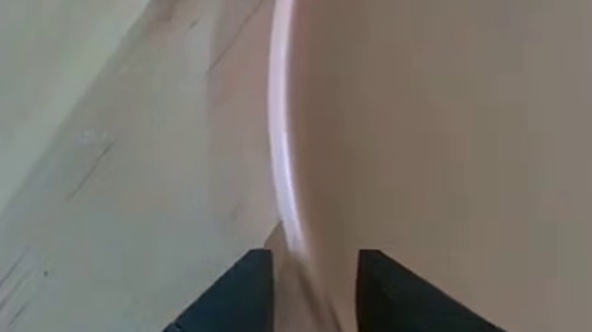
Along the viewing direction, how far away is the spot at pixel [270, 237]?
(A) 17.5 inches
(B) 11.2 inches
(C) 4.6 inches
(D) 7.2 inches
(C) 4.6 inches
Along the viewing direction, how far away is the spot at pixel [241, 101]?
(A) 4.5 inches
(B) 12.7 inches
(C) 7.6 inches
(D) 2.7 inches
(A) 4.5 inches
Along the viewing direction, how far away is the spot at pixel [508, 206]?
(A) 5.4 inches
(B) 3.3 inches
(A) 5.4 inches
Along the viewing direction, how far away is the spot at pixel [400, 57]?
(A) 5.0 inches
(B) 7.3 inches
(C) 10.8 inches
(A) 5.0 inches
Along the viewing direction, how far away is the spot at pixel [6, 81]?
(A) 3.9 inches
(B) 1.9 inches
(A) 3.9 inches
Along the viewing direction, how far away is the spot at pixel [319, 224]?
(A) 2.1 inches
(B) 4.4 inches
(B) 4.4 inches
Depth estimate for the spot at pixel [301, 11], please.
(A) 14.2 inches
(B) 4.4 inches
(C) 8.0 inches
(B) 4.4 inches
